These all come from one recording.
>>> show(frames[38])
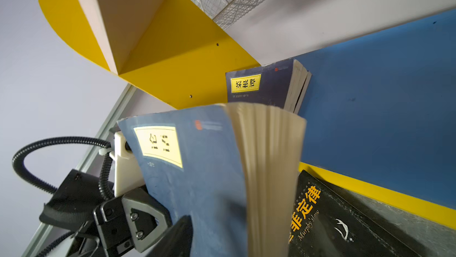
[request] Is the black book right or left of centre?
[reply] right
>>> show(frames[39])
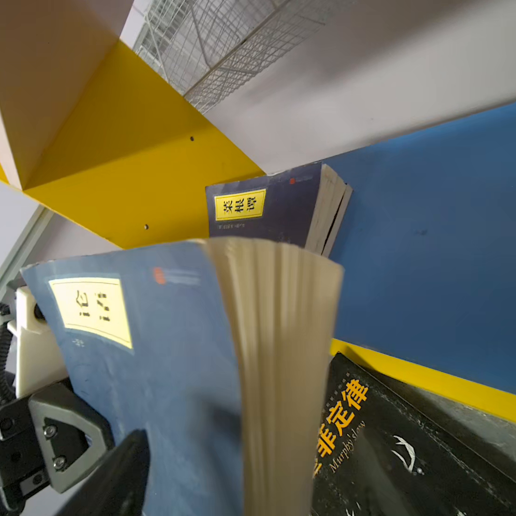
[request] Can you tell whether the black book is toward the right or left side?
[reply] right
